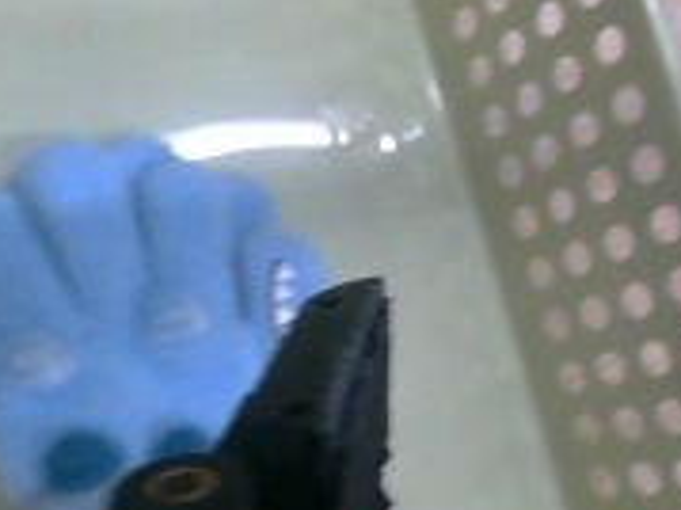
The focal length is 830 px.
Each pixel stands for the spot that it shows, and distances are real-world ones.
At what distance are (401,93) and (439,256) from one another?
5.1 centimetres

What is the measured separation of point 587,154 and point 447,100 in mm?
59

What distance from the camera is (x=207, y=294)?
0.622 ft

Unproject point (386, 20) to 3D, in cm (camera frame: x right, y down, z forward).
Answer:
(1.5, -7.1, 25.4)

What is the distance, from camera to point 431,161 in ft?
0.813

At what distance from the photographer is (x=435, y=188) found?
24.6 cm

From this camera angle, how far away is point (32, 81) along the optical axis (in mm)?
210

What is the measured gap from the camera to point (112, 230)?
0.190 metres

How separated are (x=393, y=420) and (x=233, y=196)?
7.2 cm

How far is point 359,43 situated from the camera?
0.249 m

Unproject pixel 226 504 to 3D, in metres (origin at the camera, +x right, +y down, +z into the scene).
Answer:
(-0.009, 0.020, 0.069)

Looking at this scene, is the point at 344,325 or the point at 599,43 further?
the point at 599,43

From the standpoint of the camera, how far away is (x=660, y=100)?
18.3 centimetres

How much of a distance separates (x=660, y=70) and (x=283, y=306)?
10.2cm

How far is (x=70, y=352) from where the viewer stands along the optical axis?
17.2 cm

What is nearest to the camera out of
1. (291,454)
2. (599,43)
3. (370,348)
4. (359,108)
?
(291,454)

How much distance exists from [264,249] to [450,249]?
0.215 feet

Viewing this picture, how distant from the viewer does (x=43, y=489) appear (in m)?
0.159

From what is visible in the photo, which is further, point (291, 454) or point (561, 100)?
point (561, 100)

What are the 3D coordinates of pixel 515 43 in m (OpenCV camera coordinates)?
(0.048, -0.057, 0.221)

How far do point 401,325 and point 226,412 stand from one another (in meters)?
0.067

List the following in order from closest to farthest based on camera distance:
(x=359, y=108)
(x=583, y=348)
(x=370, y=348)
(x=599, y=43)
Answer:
(x=370, y=348) < (x=599, y=43) < (x=583, y=348) < (x=359, y=108)

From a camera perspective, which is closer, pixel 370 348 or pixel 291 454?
pixel 291 454
